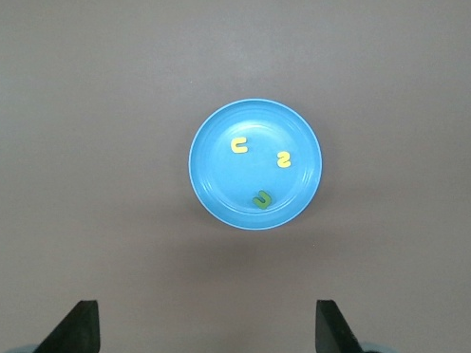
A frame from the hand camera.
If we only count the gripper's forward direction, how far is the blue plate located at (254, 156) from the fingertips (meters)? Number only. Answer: 0.406
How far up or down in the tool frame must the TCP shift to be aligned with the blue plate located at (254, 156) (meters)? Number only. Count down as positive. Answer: -0.047
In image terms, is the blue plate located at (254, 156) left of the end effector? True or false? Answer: false
